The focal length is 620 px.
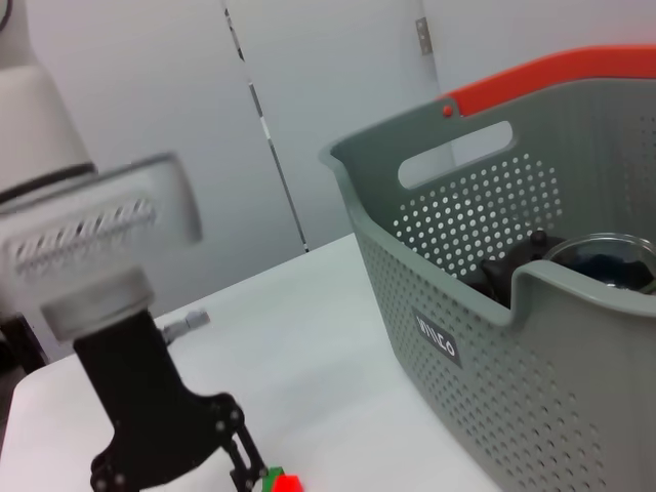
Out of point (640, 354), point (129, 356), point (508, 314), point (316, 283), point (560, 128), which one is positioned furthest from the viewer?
point (316, 283)

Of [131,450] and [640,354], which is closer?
[640,354]

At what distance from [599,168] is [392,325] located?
0.774ft

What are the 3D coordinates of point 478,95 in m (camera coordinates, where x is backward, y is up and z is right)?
(-0.525, 0.129, 0.121)

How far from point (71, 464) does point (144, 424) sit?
243 mm

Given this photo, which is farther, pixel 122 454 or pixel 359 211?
pixel 359 211

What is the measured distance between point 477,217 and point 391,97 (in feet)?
1.17

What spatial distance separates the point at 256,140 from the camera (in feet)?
2.80

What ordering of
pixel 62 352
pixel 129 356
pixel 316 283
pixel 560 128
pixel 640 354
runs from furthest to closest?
pixel 62 352, pixel 316 283, pixel 560 128, pixel 129 356, pixel 640 354

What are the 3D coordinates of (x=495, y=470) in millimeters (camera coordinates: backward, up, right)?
(-370, -131, 95)

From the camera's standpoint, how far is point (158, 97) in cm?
80.6

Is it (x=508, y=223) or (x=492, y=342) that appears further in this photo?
(x=508, y=223)

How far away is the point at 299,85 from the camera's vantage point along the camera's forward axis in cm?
83.5

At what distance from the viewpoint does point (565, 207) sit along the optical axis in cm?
57.2

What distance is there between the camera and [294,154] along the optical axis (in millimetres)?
871

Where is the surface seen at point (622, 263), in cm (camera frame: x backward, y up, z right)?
(-43.8, -1.0, 20.1)

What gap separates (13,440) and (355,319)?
0.35 metres

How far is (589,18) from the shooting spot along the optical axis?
52.2cm

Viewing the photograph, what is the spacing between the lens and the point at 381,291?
0.46 m

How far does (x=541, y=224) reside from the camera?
1.889ft

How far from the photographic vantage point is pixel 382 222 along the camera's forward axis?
52.6cm

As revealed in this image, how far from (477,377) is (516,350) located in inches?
2.37

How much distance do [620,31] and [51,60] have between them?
2.074 ft
